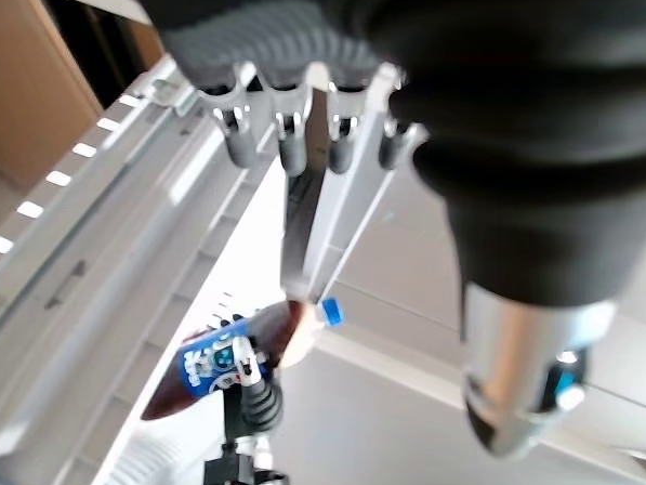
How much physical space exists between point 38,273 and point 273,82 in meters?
0.17

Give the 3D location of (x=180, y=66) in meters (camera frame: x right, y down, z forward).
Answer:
(-0.035, -0.043, 0.088)

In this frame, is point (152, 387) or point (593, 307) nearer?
point (593, 307)

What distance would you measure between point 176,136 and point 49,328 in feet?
0.47

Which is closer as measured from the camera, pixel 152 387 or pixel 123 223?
pixel 152 387

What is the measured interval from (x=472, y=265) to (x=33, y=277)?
219 millimetres

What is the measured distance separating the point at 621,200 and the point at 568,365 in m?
0.04

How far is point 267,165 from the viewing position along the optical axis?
24.2 centimetres

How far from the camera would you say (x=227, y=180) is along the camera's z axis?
0.23m

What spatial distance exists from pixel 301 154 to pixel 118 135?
0.15 meters

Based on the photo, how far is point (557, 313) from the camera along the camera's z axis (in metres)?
0.07

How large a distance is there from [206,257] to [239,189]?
54 mm

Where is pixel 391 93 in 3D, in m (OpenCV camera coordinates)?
(0.014, -0.030, 0.071)

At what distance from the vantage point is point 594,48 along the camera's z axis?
44mm

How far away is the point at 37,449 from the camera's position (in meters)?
0.15

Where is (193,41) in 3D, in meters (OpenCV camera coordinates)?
(-0.027, -0.042, 0.075)

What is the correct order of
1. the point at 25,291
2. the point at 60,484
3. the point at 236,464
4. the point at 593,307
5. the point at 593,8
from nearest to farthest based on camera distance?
1. the point at 593,8
2. the point at 593,307
3. the point at 60,484
4. the point at 25,291
5. the point at 236,464

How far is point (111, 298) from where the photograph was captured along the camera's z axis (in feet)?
0.61

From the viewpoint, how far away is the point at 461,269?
0.250 feet

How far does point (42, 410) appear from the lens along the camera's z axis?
0.16 m

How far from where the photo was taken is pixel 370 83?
0.14m

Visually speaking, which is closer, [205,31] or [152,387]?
[205,31]

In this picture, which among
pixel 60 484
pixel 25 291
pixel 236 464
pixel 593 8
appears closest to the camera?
pixel 593 8
